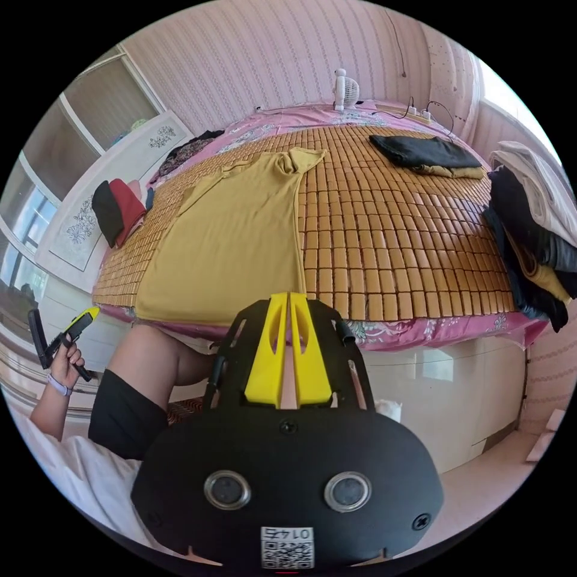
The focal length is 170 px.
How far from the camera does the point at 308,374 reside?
0.214ft

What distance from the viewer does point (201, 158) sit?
2.564ft

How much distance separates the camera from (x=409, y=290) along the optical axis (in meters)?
0.232

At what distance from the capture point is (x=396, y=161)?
33.7 centimetres

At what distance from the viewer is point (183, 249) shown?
406 millimetres

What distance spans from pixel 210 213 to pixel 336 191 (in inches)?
14.51

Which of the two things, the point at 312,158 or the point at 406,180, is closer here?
the point at 406,180

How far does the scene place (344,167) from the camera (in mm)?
392

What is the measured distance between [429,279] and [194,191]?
2.671ft

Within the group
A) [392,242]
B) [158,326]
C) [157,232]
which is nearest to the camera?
[392,242]

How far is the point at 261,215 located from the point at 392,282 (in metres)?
0.318

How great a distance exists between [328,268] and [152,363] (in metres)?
0.472

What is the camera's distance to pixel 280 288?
0.290 metres

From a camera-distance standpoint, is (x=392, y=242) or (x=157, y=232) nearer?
(x=392, y=242)

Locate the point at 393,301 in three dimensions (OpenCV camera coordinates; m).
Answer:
(0.162, 0.013, 0.235)

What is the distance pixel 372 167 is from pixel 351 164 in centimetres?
6.4

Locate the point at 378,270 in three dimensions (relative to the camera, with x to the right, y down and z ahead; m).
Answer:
(0.152, -0.039, 0.262)

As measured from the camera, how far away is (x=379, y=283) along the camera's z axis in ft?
0.829

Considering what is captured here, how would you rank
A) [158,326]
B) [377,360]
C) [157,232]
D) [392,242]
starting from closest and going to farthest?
[392,242] < [158,326] < [157,232] < [377,360]

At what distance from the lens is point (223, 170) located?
0.567m

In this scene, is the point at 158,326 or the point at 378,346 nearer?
the point at 378,346

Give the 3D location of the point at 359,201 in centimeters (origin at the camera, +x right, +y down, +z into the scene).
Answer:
(15.5, -20.5, 32.3)

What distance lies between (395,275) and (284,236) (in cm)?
22.4
